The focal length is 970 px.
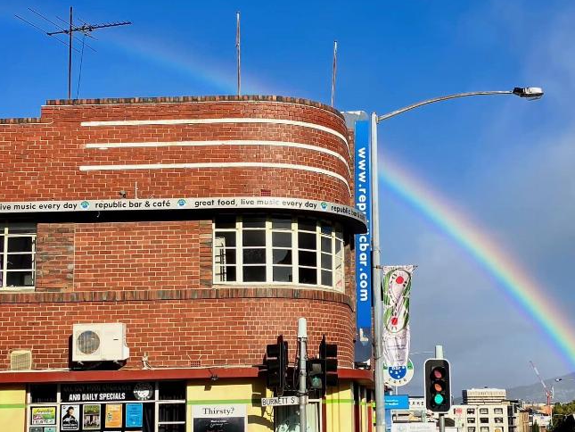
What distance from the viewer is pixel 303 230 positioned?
2429 cm

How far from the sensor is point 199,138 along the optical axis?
78.9 ft

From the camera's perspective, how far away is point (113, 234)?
23.6 m

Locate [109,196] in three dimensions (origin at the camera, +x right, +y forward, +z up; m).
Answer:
(-4.38, 23.77, 0.47)

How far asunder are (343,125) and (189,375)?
8.11 m

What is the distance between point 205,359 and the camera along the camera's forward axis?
23145mm

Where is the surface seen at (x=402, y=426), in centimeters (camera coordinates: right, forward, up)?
(394, 3325, -720)

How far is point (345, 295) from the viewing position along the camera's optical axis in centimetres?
2541

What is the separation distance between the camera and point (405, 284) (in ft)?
83.0

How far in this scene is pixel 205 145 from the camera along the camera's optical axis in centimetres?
2404

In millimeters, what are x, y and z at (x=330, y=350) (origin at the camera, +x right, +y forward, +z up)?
(829, 18791, -2601)

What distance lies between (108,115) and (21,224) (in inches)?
135

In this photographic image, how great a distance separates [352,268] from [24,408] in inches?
420

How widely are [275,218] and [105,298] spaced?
14.9ft

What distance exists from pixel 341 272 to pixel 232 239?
134 inches

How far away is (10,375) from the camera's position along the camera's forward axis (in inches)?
901

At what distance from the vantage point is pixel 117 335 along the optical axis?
2261 centimetres

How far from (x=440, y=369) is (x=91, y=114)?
35.0 feet
